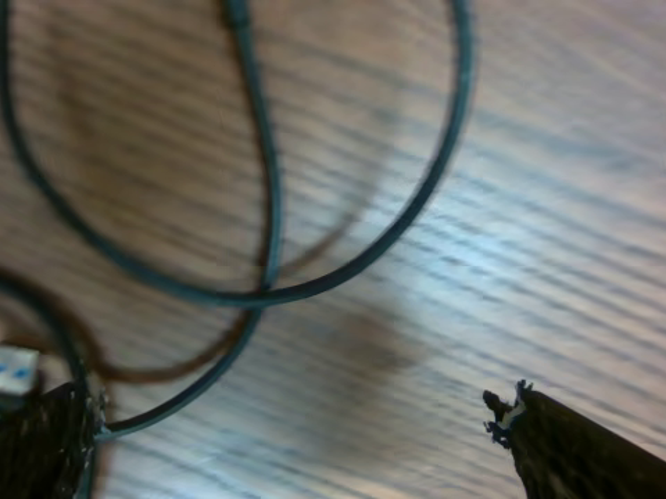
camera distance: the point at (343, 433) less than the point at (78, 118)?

no

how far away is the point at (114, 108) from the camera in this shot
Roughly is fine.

0.12 m

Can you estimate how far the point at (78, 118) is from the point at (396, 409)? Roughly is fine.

0.13 m

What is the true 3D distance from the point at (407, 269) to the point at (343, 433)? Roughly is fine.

0.05 m

